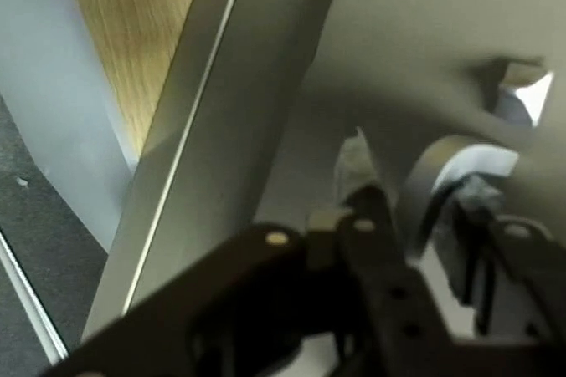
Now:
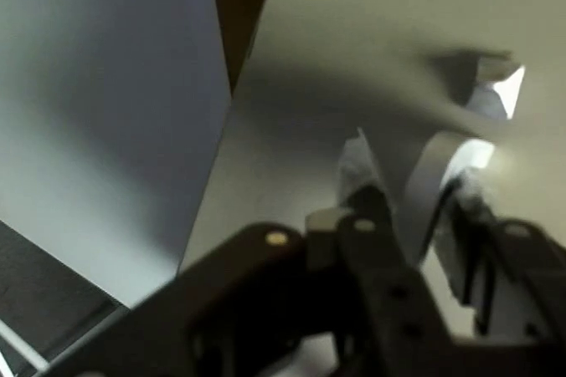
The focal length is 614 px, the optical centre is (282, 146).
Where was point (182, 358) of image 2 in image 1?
on the gripper
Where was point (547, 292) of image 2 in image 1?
on the gripper
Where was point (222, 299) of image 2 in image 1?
on the gripper
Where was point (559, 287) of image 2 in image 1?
on the gripper
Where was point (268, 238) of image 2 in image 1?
on the gripper
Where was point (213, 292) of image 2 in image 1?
on the gripper
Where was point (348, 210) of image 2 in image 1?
on the gripper
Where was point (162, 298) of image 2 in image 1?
on the gripper
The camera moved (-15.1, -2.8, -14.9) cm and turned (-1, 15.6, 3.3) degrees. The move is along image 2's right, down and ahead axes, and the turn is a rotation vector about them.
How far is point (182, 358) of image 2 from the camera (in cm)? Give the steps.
Match in image 1: it moves with the camera, so can't triangulate
Estimated depth: about 8.9 cm
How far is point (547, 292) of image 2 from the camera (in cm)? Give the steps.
Match in image 1: it moves with the camera, so can't triangulate
Estimated depth: about 9.8 cm
